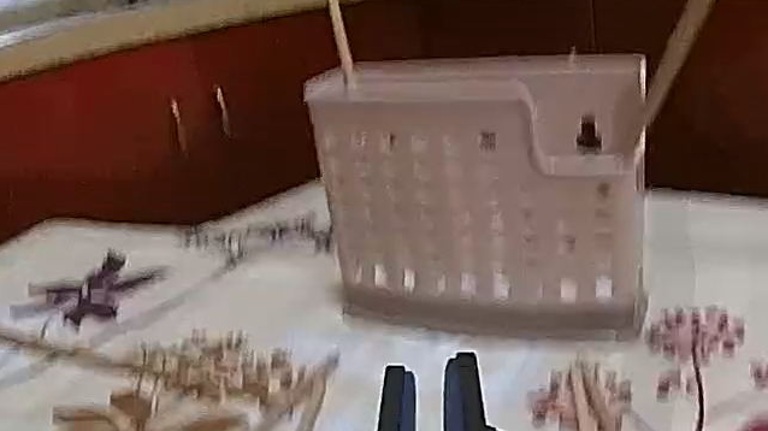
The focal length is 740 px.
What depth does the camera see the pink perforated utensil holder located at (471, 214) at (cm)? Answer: Approximately 39.5 centimeters
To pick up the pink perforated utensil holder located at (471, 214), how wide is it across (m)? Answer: Approximately 0.178 meters
